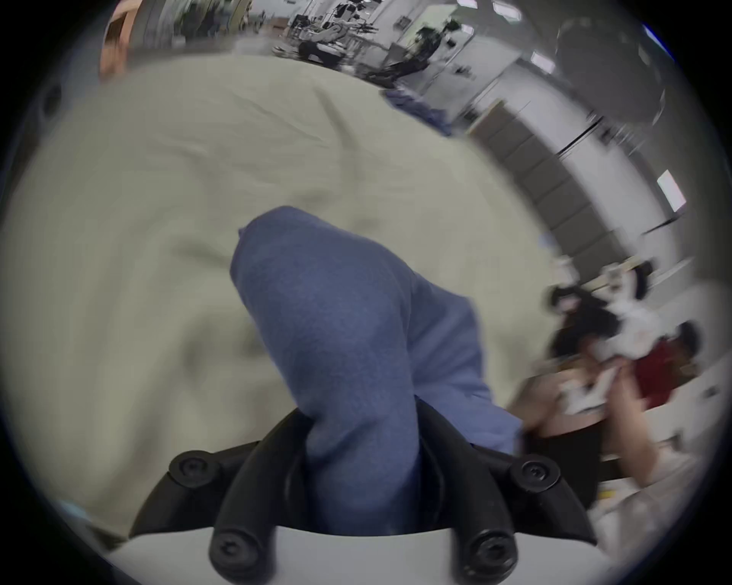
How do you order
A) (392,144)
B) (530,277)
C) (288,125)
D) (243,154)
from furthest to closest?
(530,277) > (392,144) > (288,125) > (243,154)

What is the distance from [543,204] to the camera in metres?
0.806

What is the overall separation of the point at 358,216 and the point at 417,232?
0.077 m

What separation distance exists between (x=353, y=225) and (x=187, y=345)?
0.573 ft

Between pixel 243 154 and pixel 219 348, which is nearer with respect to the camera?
pixel 219 348

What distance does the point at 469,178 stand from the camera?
467mm

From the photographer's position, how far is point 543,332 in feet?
1.051

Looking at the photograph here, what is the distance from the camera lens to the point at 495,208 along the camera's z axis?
1.516 feet

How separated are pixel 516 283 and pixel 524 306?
0.043m

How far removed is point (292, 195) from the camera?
0.186 m

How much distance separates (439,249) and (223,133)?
312 mm

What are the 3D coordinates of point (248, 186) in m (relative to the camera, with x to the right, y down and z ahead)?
(-0.111, -0.101, 0.169)

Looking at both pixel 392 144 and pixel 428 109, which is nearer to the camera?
pixel 392 144

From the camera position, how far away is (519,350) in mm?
256

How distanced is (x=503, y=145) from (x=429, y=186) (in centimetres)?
112.3

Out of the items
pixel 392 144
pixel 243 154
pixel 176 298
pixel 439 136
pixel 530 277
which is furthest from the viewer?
pixel 439 136

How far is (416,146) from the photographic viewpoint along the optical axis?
0.399 m

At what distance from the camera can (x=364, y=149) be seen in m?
0.284

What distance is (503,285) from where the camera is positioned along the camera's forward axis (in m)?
0.301

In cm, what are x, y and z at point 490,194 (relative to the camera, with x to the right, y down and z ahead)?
(34.5, -27.5, 49.7)

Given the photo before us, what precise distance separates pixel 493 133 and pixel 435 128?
0.708 meters

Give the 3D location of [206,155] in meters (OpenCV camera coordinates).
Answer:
(-0.171, -0.149, 0.159)

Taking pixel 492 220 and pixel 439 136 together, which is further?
pixel 439 136
